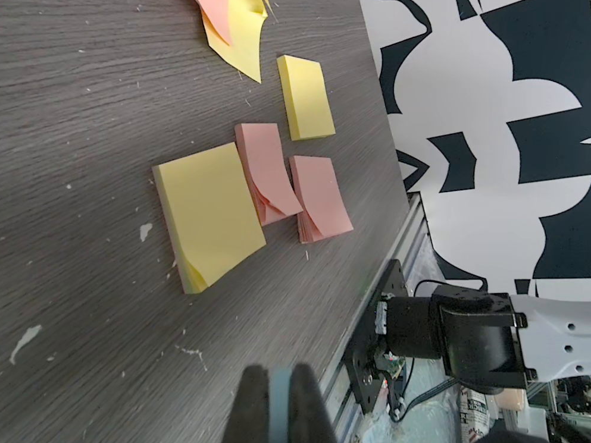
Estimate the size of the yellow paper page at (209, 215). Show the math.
Real span ≈ 7.5 cm
Edges: (191, 155), (226, 272)
Span in the image = sqrt((226 - 191)^2 + (272 - 155)^2) = 122 px
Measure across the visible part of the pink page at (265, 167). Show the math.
Real span ≈ 7.6 cm
Edges: (253, 124), (281, 219)
Span in the image = sqrt((281 - 253)^2 + (219 - 124)^2) = 99 px
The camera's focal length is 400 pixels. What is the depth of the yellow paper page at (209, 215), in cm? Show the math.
Distance from the camera = focal length * real span / span in the image = 400 * 7.5 / 122 = 24.6 cm
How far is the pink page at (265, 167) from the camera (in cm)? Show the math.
Distance from the camera = focal length * real span / span in the image = 400 * 7.6 / 99 = 30.7 cm
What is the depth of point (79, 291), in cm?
19.0
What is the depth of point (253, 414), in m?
0.076
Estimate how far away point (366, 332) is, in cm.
43.6
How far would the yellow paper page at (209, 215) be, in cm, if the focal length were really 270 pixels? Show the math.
Distance from the camera = focal length * real span / span in the image = 270 * 7.5 / 122 = 16.6 cm
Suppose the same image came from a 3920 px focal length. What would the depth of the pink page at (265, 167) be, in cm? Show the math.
Distance from the camera = focal length * real span / span in the image = 3920 * 7.6 / 99 = 300.9 cm
